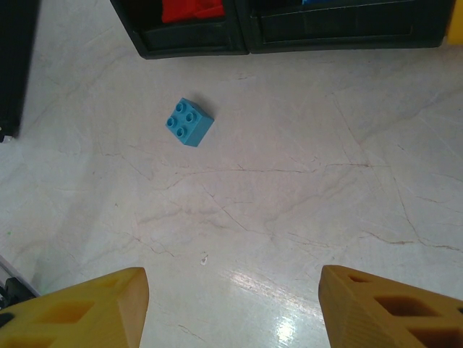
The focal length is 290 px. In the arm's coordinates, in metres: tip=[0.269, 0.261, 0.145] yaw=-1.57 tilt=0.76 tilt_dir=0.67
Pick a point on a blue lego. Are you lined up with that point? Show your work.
Blue lego: pixel (189, 122)
Where the gripper would land, going straight down: (325, 239)
Offset right in the image ≈ -0.106 m
Offset up in the image ≈ 0.098 m
Image right, in the arm's axes = (cos(yaw), sin(yaw)) = (cos(-1.57), sin(-1.57)) = (0.001, -1.000)
Image up, in the arm's axes = (-sin(yaw), cos(yaw)) = (1.000, 0.001)
Move = offset right · image right + offset up · image up = -0.106 · (0.001, -1.000) + 0.098 · (1.000, 0.001) = (0.098, 0.106) m
New position = tip + move = (0.269, 0.261) + (0.098, 0.106) = (0.367, 0.367) m
Distance to move = √(0.098² + 0.106²) = 0.144 m
Lined up (within 0.02 m)? 0.144 ≥ 0.02, so no
